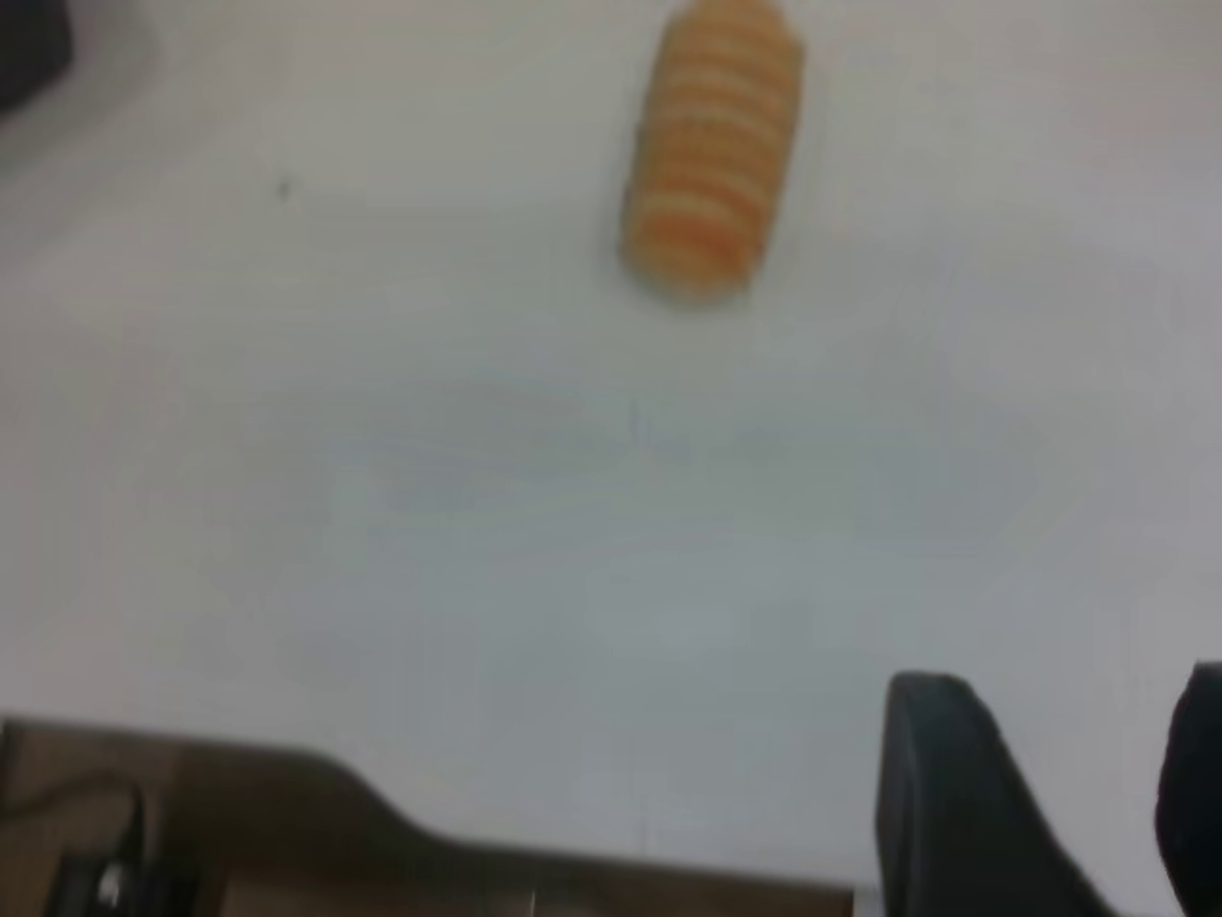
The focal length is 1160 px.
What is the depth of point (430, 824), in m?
0.407
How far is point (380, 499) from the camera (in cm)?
45.4
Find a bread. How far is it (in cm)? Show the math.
Location: (722, 104)
Edge pixels: (641, 131), (786, 161)
Apparent span = √((786 − 641)² + (161 − 131)²) = 148 px
Real span ≈ 6.1 cm
Depth = focal length × real span / apparent span = 1160 × 6.1 / 148 = 47.8 cm
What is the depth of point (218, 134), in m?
0.530
